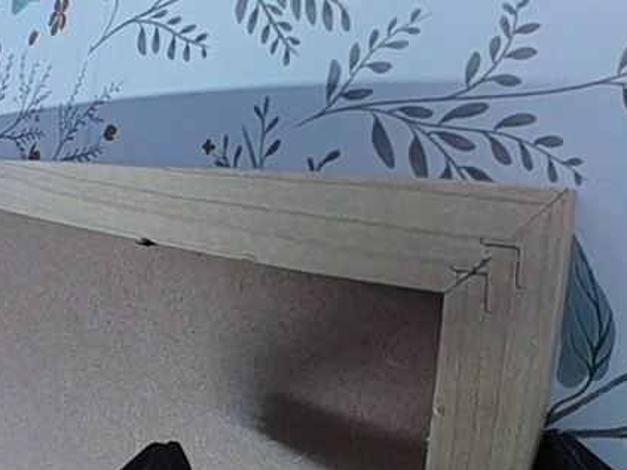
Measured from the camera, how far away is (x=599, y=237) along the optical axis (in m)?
0.086

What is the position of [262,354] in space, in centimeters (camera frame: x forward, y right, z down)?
(11.7, -1.2, 2.8)

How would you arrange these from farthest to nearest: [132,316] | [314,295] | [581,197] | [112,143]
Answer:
[112,143]
[132,316]
[314,295]
[581,197]

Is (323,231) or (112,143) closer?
(323,231)

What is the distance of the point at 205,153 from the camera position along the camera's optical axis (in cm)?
13.6

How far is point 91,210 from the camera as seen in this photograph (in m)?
0.128

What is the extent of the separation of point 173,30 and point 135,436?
12.4cm

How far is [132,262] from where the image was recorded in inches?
5.39

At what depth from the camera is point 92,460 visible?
15.7cm

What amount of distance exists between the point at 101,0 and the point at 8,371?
153 millimetres

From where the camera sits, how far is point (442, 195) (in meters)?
0.083

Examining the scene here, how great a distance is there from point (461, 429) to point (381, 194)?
0.045 m

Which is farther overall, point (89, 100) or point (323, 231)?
point (89, 100)

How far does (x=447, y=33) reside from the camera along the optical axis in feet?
0.322

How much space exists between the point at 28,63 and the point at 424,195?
194 millimetres

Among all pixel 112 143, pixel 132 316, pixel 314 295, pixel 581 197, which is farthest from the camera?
pixel 112 143

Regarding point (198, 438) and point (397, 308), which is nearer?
point (397, 308)

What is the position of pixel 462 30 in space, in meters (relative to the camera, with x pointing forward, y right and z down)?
(0.096, 0.031, -0.043)

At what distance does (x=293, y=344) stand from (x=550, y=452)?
60 mm

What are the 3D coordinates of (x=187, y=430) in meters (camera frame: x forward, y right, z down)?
(0.131, -0.035, 0.054)

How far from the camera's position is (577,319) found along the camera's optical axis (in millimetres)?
89

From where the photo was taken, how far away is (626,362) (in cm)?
8.4

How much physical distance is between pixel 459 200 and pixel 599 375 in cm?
4.7
